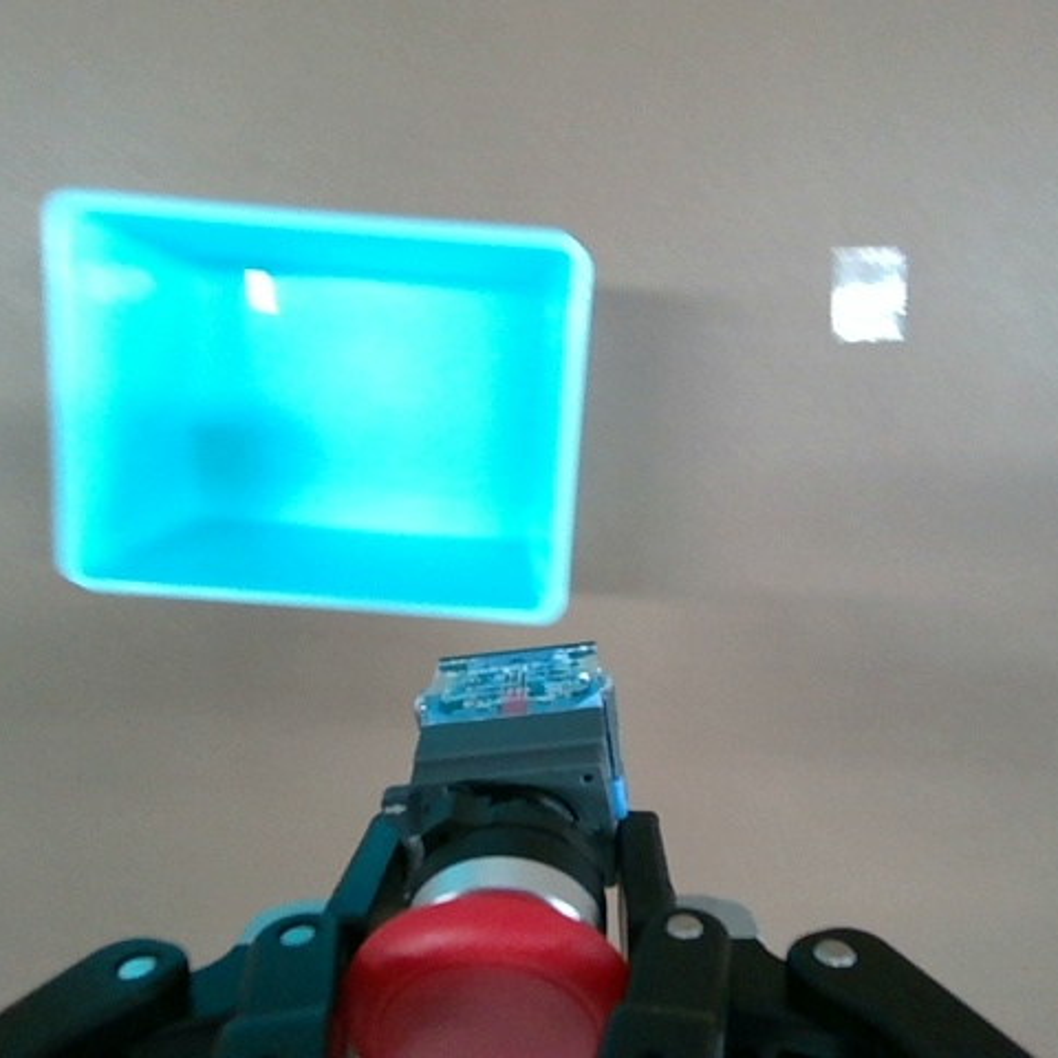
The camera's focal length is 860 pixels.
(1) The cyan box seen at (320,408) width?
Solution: Probably around 5.8 in.
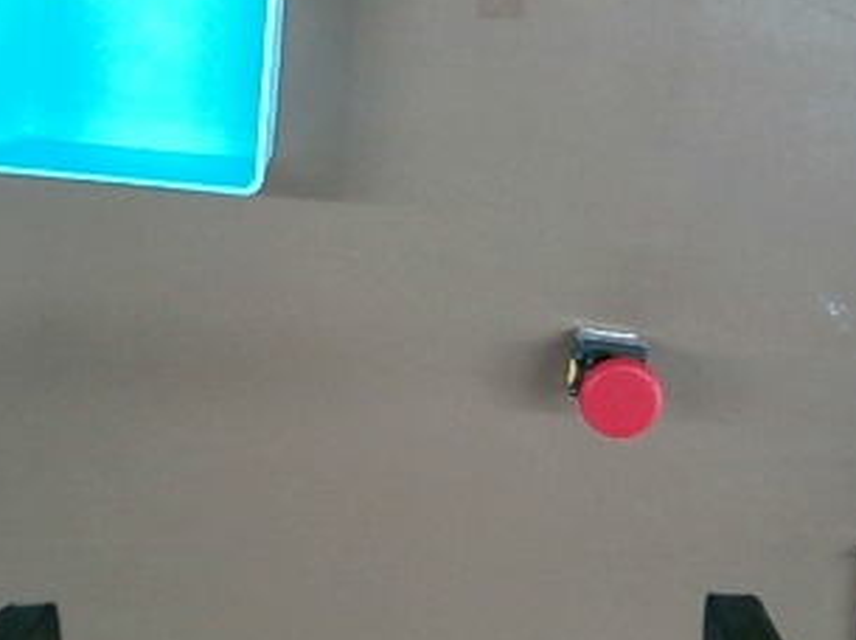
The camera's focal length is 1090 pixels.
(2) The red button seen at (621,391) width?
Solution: Probably around 1.6 in.
